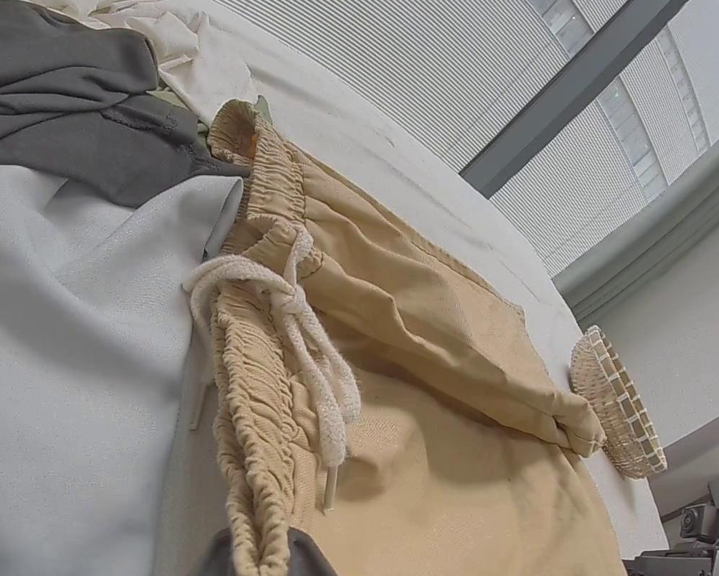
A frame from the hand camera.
The spot at pixel (102, 474) — depth? Use a full sentence. Relative to the camera, the spot at pixel (102, 474) sits at a depth of 0.077 m.
Is the spot at pixel (392, 327) further away from the camera than the spot at pixel (229, 574)? (Y/N) Y.
Please determine how far apart the spot at pixel (461, 266) and the spot at pixel (51, 185) are. Use a full sentence. Between the spot at pixel (461, 266) and the spot at pixel (51, 185), the distance is 0.424 m.
Not the pixel distance, the real one: how far is the spot at pixel (435, 399) from the spot at pixel (392, 327)? Use a full sentence. Going straight from the spot at pixel (435, 399) to the spot at pixel (392, 327) covers 0.070 m.
Say which is nearer to the lens: the spot at pixel (102, 8) or the spot at pixel (51, 185). Use a full sentence. In this photo, of the spot at pixel (102, 8) and the spot at pixel (51, 185), the one closer to the camera is the spot at pixel (51, 185).
distance camera the spot at pixel (461, 266)
Use a full sentence. Looking through the camera, the spot at pixel (461, 266) is about 0.458 m away.
distance camera the spot at pixel (435, 399)
Use a full sentence. Relative to the camera, the spot at pixel (435, 399) sits at a depth of 0.219 m.
